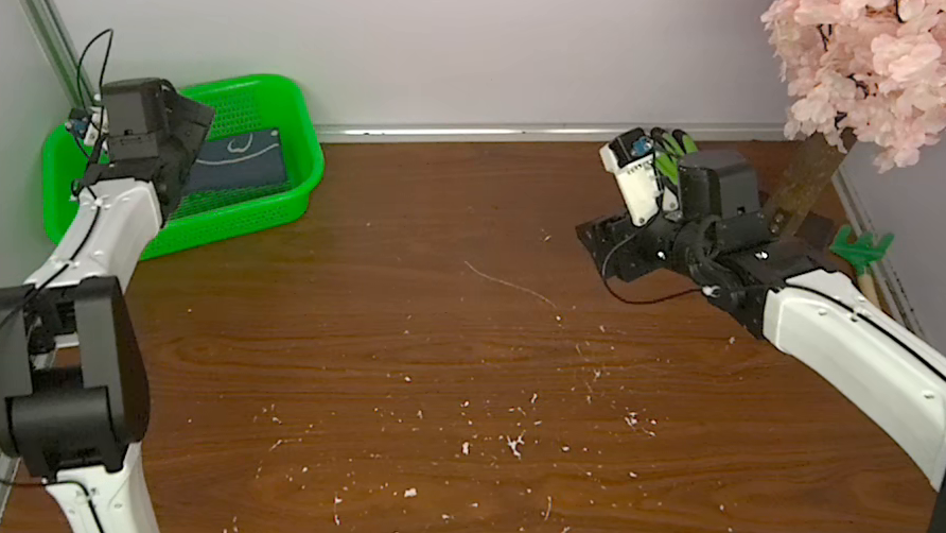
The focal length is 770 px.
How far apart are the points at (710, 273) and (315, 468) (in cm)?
50.7
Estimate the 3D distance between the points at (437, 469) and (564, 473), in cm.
14.7
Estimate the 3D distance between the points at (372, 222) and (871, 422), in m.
0.711
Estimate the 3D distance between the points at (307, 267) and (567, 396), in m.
0.407
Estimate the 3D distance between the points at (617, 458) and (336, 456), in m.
0.330
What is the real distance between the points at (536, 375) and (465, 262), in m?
0.190
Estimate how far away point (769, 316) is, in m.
0.608
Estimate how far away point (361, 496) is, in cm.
87.2
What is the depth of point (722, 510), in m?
0.860
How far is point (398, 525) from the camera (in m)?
0.851
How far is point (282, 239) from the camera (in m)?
1.104
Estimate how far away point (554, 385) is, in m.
0.950
